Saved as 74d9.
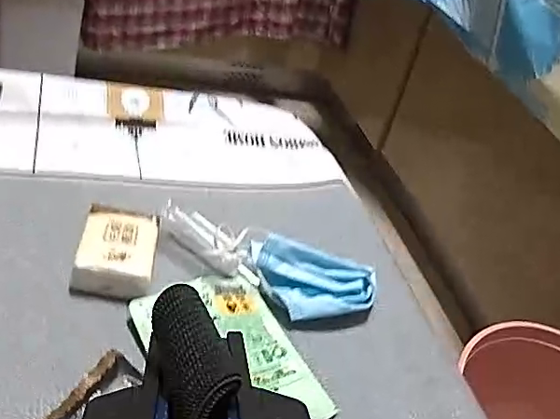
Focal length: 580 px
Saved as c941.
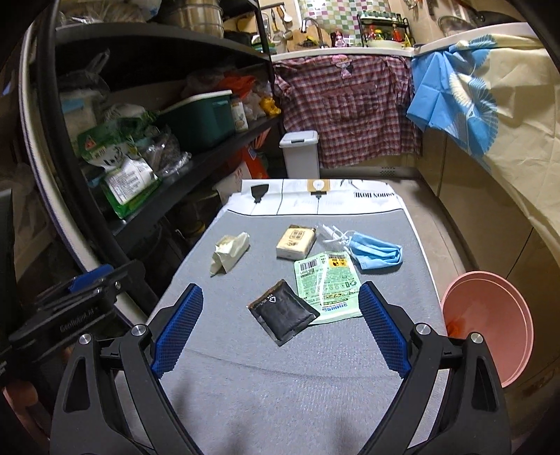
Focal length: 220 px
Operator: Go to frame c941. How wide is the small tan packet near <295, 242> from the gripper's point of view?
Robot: about 0.059 m
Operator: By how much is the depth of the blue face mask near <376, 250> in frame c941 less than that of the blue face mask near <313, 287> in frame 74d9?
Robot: 0.078 m
